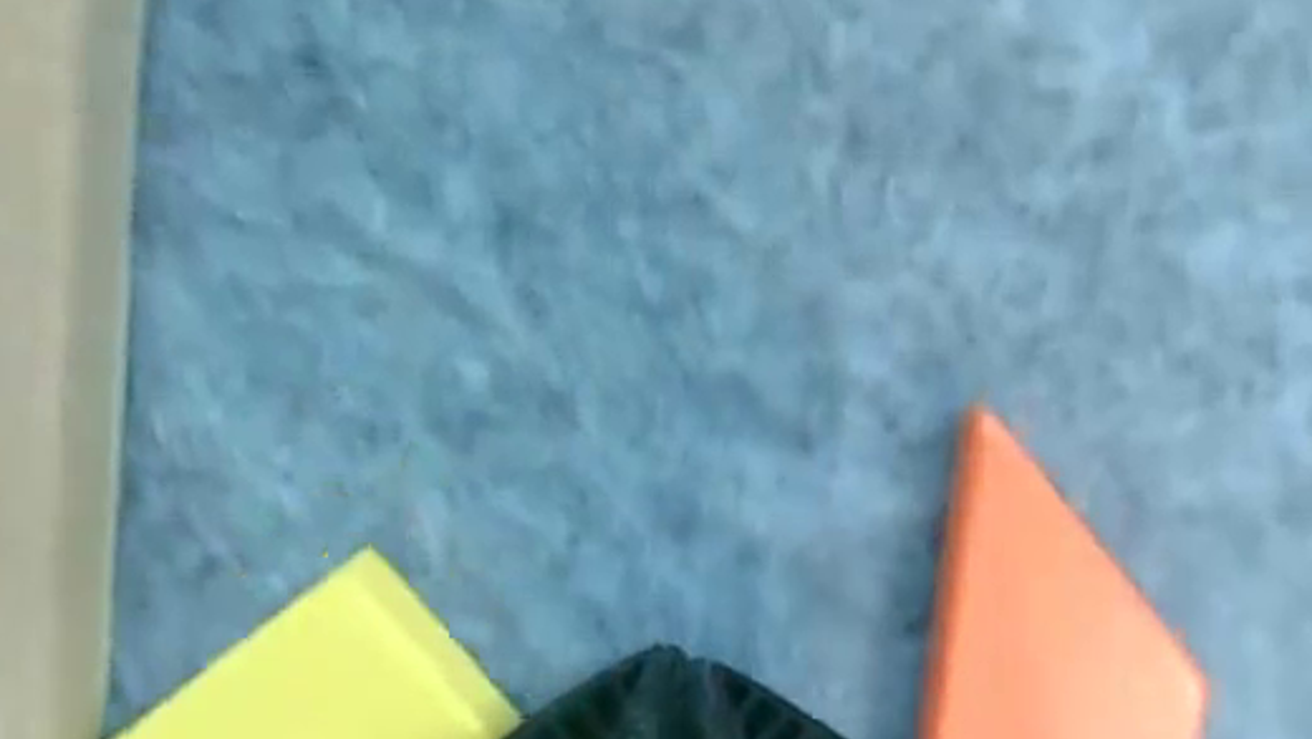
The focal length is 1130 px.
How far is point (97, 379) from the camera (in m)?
0.102
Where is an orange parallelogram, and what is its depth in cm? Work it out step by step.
Pixel: (1066, 702)
Edges: (927, 690), (1200, 729)
Apparent span = sqrt((1200 - 927)^2 + (729 - 690)^2) = 276 px
True span: about 2.5 cm
Distance from the camera = focal length * true span / apparent span = 1130 * 2.5 / 276 = 10.2 cm
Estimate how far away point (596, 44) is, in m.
0.099
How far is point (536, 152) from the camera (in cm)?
10.1
